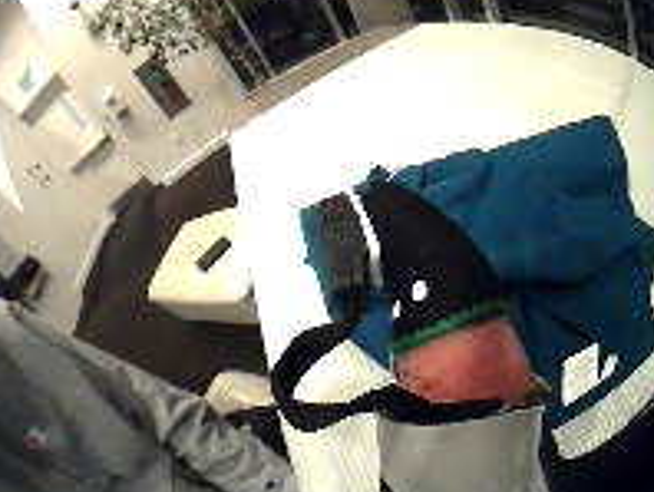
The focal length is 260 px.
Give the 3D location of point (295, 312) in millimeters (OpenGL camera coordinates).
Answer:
(-33, -74, -282)

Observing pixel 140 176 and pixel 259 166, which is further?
pixel 140 176

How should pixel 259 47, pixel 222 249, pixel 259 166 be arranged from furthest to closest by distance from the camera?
pixel 259 47
pixel 222 249
pixel 259 166

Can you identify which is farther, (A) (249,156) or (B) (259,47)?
(B) (259,47)

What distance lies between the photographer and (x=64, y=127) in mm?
1804

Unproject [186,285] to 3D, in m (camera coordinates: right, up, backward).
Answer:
(-0.509, -0.164, -0.861)

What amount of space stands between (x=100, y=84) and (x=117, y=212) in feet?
5.79

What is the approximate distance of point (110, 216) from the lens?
270.2 cm

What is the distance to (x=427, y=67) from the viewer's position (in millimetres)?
474

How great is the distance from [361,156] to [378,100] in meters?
0.18

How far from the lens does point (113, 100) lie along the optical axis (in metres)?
1.81

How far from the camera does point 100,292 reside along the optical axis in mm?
1658

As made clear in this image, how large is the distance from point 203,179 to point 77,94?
1.86m

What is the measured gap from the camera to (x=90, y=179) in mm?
2361

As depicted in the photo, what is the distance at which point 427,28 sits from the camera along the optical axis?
2.217 ft

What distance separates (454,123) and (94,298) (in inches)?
102.95

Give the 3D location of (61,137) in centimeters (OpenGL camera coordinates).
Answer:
(-321.5, 119.9, -184.4)

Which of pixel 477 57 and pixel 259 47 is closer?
pixel 477 57

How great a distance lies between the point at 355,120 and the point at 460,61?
0.944 ft

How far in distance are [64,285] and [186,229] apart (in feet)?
6.17

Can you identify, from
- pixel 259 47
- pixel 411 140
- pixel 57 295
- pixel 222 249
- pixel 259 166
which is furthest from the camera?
pixel 259 47

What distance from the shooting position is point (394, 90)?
466mm

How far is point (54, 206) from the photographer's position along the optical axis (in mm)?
1978
